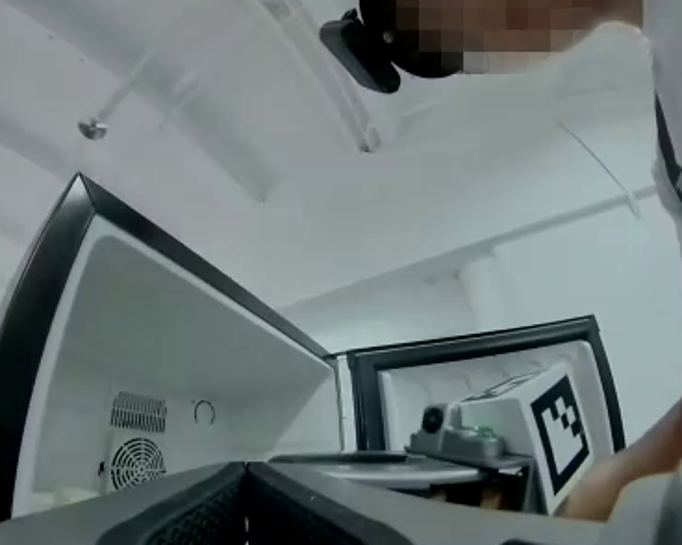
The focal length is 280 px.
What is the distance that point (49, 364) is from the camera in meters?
0.075

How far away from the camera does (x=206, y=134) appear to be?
2.966m

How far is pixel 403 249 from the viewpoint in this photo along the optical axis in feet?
9.415

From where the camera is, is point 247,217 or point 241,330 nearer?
point 241,330

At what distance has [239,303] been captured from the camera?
24.6 cm

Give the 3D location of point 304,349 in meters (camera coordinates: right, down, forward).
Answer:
(-0.044, 0.099, 0.352)

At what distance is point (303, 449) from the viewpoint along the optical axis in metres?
0.385

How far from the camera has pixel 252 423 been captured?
16.36 inches

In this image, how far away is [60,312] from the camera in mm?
90

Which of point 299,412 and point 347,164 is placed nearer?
point 299,412

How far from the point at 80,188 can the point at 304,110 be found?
11.316ft

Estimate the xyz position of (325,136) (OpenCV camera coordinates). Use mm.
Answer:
(-123, -1641, 3382)

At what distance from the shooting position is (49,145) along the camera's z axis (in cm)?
209.3

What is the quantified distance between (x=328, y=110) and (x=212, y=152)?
4.779ft

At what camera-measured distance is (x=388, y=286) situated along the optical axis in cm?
304.8

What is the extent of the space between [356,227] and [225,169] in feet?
5.924

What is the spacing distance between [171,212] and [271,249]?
159.8 centimetres

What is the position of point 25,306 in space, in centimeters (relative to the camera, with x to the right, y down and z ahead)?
(-13.8, 0.8, 7.3)

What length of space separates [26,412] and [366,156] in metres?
3.869

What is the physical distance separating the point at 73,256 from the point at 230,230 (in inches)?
166.26

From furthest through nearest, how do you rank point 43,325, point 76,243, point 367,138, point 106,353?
1. point 367,138
2. point 106,353
3. point 76,243
4. point 43,325

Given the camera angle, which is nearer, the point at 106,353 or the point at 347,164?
the point at 106,353

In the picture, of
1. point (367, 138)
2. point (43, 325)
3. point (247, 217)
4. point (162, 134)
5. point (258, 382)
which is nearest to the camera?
point (43, 325)
